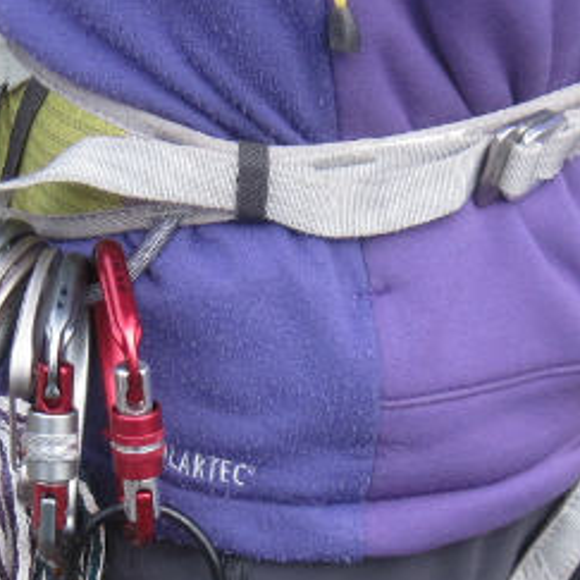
<question>Give me the longest visible dimension of the carabiner at [58, 409].
(A) 115.0 cm
(B) 53.4 cm
(C) 11.5 cm
(D) 24.8 cm</question>
<answer>(C)</answer>
